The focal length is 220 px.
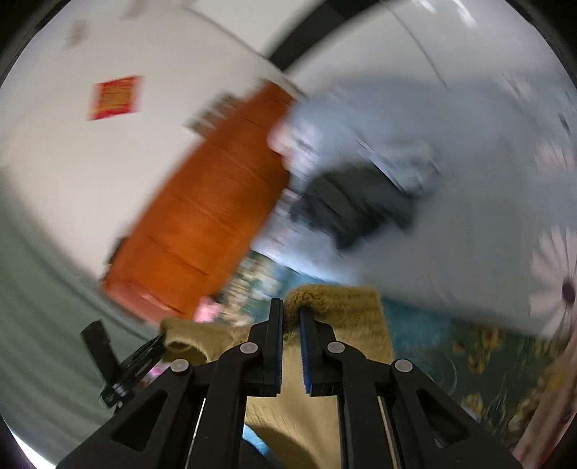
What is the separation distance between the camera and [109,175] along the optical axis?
0.918 meters

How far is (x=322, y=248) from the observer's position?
2.174 ft

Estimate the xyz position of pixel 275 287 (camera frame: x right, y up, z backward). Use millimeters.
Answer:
(-45, -154, -816)

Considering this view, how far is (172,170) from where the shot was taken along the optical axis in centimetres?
107.5

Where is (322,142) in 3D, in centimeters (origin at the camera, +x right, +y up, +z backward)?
(14.7, 44.4, -87.7)

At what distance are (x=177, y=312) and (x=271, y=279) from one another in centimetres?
59.2

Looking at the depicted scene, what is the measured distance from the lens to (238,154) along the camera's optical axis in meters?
1.176

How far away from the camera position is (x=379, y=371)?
0.067 m

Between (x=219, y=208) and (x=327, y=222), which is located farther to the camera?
(x=219, y=208)

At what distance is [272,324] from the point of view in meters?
0.096

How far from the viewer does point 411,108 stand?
0.691 metres

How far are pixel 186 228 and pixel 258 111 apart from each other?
85.0 centimetres

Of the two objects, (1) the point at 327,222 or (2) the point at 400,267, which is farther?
(1) the point at 327,222

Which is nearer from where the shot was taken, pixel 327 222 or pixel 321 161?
pixel 327 222

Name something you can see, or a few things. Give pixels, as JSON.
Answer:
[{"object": "sweater", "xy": [346, 307]}]

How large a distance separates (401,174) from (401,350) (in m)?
0.406

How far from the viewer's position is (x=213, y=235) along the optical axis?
111.9cm

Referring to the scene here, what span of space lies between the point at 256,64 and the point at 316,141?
1.088 m
